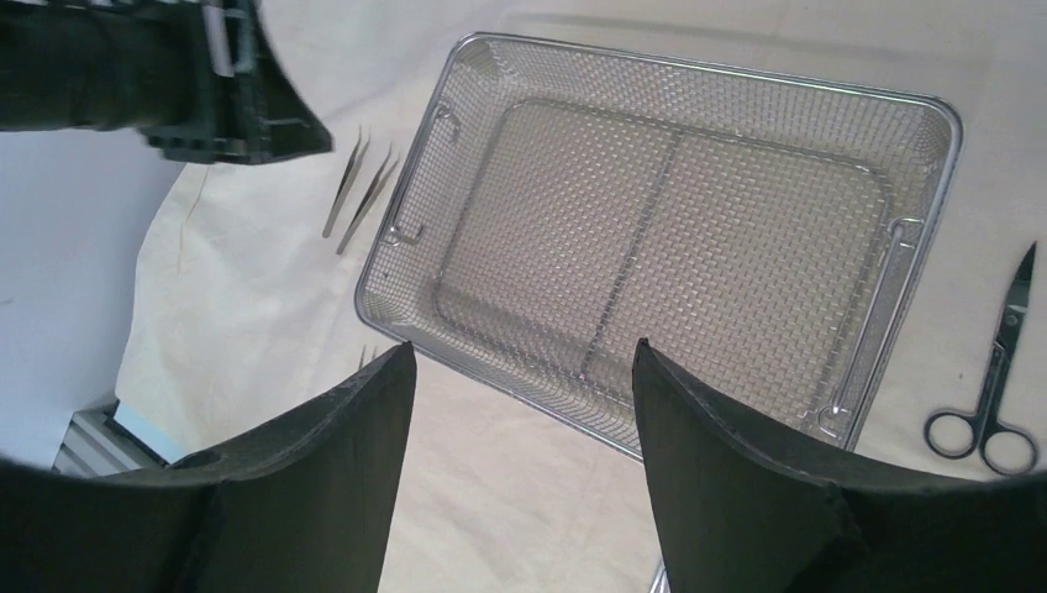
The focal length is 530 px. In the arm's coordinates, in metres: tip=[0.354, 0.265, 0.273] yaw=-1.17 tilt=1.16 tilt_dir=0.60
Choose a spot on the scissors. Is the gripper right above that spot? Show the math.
Scissors: pixel (983, 420)
Where the gripper would land: (674, 394)
Offset right in the picture ≈ 0.174 m
Offset up in the picture ≈ -0.020 m
Picture right, in the arm's axes = (cos(yaw), sin(yaw)) = (cos(-1.17), sin(-1.17)) = (0.390, -0.921)
Picture up, in the arm's axes = (-sin(yaw), cos(yaw)) = (0.921, 0.390)
Move = offset right × picture right + offset up × picture up = 0.174 × (0.390, -0.921) + (-0.020) × (0.921, 0.390) = (0.049, -0.168) m
Target = tip + move = (0.354, 0.265) + (0.049, -0.168) = (0.403, 0.097) m
Distance to move = √(0.049² + (-0.168)²) = 0.175 m
Lined up (within 0.02 m)? 0.175 ≥ 0.02, so no
